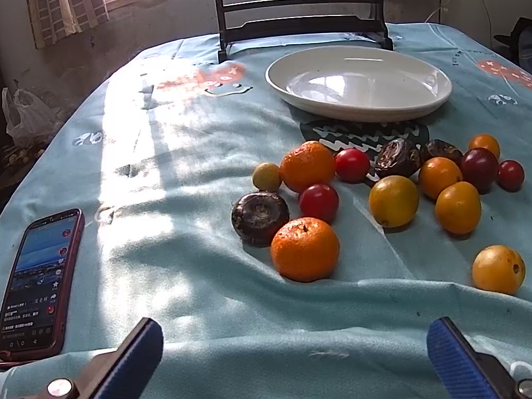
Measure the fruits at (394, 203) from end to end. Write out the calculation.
Real size ≈ 3.9 cm
Edges: (383, 178), (405, 225)
Size in pixels = sqrt((405 - 383)^2 + (225 - 178)^2) = 52 px
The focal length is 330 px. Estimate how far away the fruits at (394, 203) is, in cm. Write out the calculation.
Depth = focal length * real size / size in pixels = 330 * 3.9 / 52 = 24.8 cm
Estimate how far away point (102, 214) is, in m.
0.282
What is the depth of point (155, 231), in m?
0.256
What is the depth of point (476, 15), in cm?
108.5
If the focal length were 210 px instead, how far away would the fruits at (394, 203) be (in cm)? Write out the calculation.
Depth = focal length * real size / size in pixels = 210 * 3.9 / 52 = 15.8 cm
